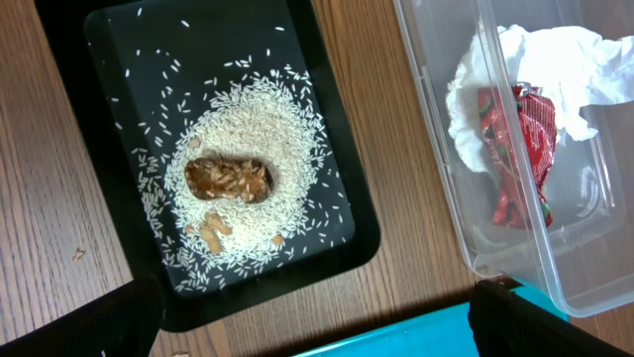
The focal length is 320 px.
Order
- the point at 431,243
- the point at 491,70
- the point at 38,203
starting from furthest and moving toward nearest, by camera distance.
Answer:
the point at 431,243, the point at 38,203, the point at 491,70

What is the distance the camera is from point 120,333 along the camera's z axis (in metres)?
0.076

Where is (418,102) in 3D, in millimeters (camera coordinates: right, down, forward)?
(96, -74, 307)

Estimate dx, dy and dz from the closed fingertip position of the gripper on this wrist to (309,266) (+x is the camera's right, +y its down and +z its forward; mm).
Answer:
(-6, 43, 190)

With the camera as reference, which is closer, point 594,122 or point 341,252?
point 341,252

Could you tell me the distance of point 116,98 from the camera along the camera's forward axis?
10.21 inches

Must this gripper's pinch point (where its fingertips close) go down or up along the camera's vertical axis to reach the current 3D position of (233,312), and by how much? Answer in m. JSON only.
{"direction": "down", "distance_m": 0.072}

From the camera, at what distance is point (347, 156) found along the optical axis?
0.904 feet

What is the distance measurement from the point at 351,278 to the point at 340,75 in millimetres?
186

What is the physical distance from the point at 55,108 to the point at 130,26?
0.088 metres

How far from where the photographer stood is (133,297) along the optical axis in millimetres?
81

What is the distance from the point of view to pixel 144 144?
10.36 inches

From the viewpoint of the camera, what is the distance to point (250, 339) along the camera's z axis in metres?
0.284

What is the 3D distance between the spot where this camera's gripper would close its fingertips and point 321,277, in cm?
18.5

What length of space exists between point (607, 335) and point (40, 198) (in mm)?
568

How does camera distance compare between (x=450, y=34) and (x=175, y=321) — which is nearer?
(x=175, y=321)

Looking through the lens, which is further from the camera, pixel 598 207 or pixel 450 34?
pixel 598 207

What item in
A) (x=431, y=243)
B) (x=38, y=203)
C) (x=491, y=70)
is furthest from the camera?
(x=431, y=243)

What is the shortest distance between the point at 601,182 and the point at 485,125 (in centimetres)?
17.5

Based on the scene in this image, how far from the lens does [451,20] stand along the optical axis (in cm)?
26.6

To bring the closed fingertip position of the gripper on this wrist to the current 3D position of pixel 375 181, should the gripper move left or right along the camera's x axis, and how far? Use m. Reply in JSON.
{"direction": "right", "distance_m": 0.055}

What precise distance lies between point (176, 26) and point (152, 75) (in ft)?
0.153

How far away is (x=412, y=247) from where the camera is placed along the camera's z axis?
0.309 m

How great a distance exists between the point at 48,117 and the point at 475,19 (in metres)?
0.329

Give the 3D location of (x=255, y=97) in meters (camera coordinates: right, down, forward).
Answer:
(-0.054, -0.071, 0.277)

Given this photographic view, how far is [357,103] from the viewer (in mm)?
297

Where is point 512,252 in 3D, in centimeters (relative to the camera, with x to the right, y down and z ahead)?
(16.2, 6.0, 26.5)
